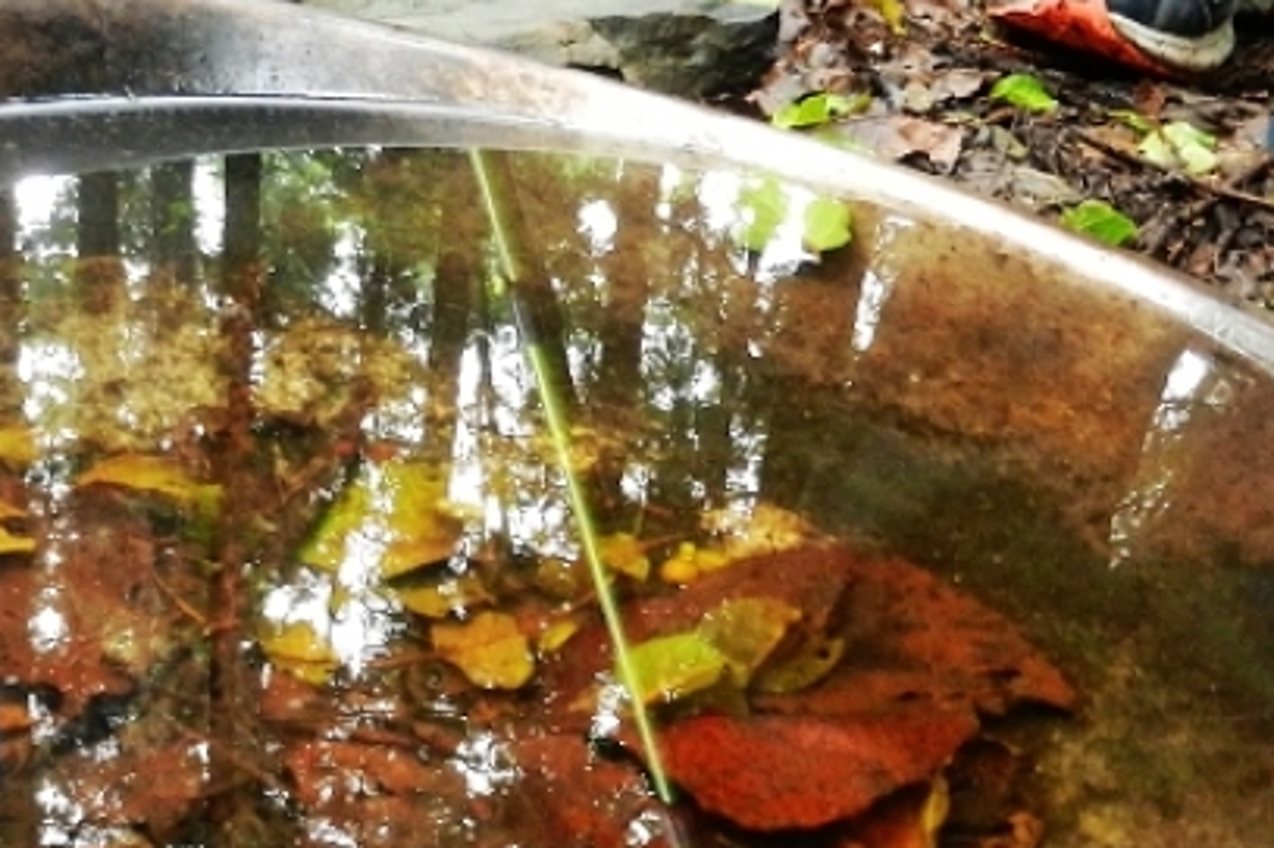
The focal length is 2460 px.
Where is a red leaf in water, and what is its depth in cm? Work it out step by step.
Pixel: (859, 699)
Opposite edges: (662, 733), (1031, 643)
Size in the image = √((1031 − 662)² + (733 − 643)²) = 380 px
Actual size ≈ 8.6 cm
Distance = focal length × actual size ÷ size in the image = 2460 × 8.6 ÷ 380 = 55.7 cm
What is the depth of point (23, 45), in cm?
65.3
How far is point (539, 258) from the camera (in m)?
0.658
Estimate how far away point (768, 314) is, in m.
0.630
